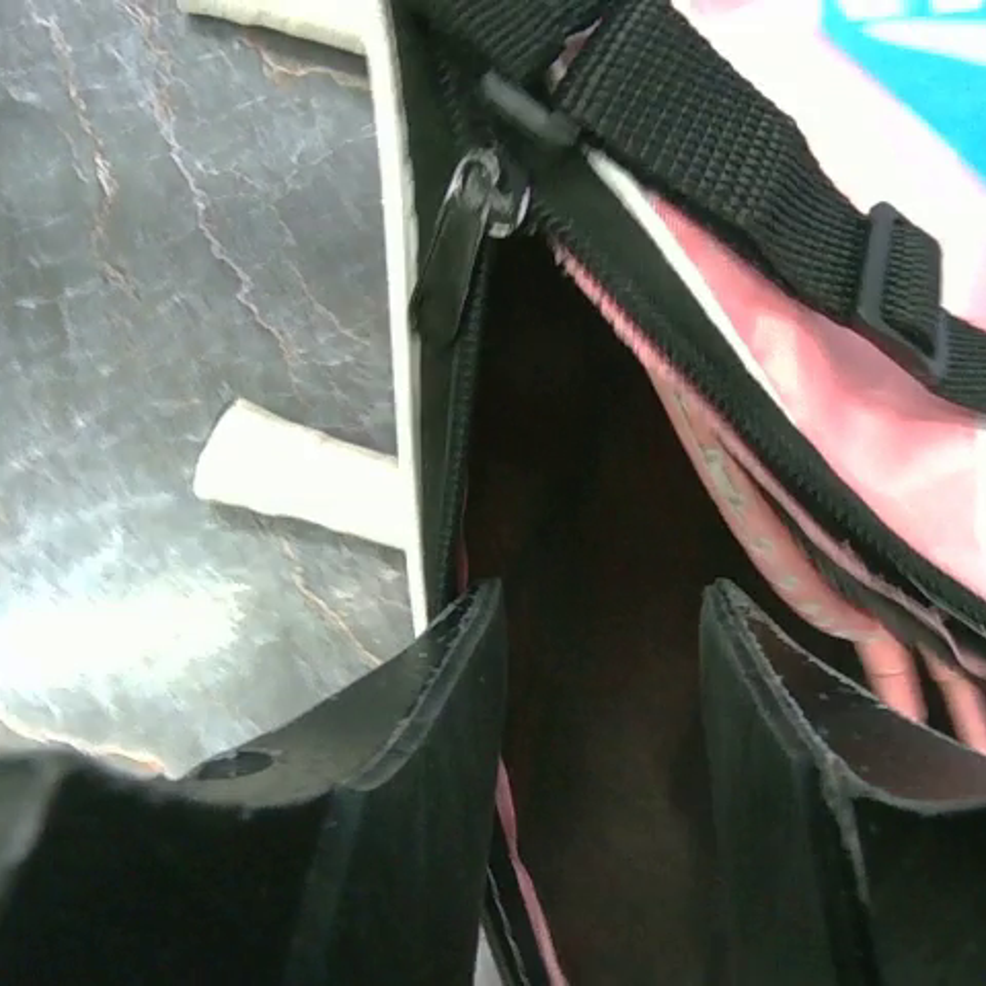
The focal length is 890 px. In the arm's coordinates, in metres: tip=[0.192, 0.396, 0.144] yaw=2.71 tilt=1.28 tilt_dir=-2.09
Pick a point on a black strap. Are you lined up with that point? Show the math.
Black strap: at (656, 97)
Going straight down, the gripper lands at: (486, 704)
Offset right in the picture: about -0.010 m (measured in the arm's xy plane; from this camera angle, the point appears right of the landing spot)
Offset up in the picture: about 0.050 m
Picture right, in the arm's axes = (cos(yaw), sin(yaw)) = (cos(2.71), sin(2.71)) = (-0.908, 0.418)
Picture up, in the arm's axes = (-sin(yaw), cos(yaw)) = (-0.418, -0.908)
Move = offset right * picture right + offset up * picture up = -0.010 * (-0.908, 0.418) + 0.050 * (-0.418, -0.908) = (-0.012, -0.050) m
New position = tip + move = (0.192, 0.396) + (-0.012, -0.050) = (0.180, 0.346) m
Length of the move = sqrt((-0.012)^2 + (-0.050)^2) = 0.051 m
Lined up (within 0.02 m)? 0.051 >= 0.02, so no
